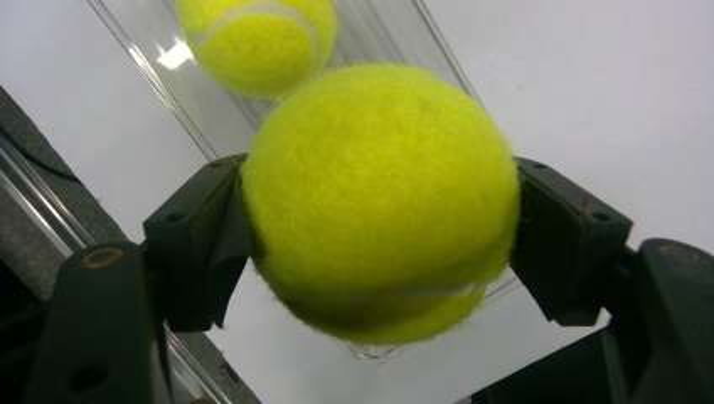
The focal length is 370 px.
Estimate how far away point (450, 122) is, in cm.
8.0
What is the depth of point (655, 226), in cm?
22.4
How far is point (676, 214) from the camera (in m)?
0.223
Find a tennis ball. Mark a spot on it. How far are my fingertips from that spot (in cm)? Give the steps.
Where the fingertips would meet: pixel (373, 186), depth ≈ 10.8 cm
Tennis ball: pixel (379, 177), depth ≈ 7.2 cm
Ahead = object depth - fingertip depth = 7.2 - 10.8 = -3.6 cm
Right of the fingertips ≈ 0.0 cm
Down from the fingertips ≈ 0.0 cm
Distance = √(ahead² + right² + down²) = √((-3.6)² + 0.0² + 0.0²) = 3.6 cm
